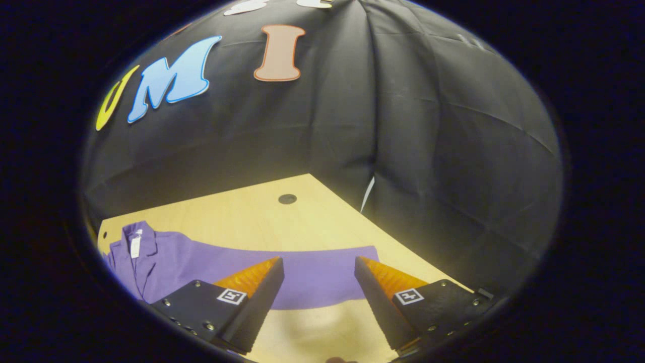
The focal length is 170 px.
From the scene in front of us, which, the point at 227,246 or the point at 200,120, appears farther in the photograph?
the point at 200,120

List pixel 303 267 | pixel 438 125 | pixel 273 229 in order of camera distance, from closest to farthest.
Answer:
pixel 303 267
pixel 273 229
pixel 438 125

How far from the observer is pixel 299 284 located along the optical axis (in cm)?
20.5

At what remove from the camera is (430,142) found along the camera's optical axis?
0.428 metres

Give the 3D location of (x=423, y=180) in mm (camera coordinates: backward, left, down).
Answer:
(-482, -343, -19)

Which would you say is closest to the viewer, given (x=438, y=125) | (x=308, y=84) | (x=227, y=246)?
(x=227, y=246)

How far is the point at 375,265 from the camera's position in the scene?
11.9 centimetres

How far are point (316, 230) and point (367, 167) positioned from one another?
0.430 metres

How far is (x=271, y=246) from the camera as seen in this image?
0.283 meters

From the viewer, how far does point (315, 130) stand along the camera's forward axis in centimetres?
57.3

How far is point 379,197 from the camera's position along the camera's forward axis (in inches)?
25.22

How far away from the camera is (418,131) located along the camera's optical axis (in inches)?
17.53

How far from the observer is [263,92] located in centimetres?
41.6

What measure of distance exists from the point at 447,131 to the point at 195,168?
2.713 ft

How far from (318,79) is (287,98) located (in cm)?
14.5

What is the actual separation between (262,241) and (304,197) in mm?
199

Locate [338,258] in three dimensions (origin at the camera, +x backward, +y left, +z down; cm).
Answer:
(-25.8, -2.7, 14.7)

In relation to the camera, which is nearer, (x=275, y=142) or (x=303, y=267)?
(x=303, y=267)

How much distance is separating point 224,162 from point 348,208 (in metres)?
0.429

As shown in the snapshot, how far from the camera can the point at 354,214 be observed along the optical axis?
386 millimetres

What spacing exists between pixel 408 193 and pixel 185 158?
2.588 feet

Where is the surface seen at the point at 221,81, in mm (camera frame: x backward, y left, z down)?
(-319, 314, -364)
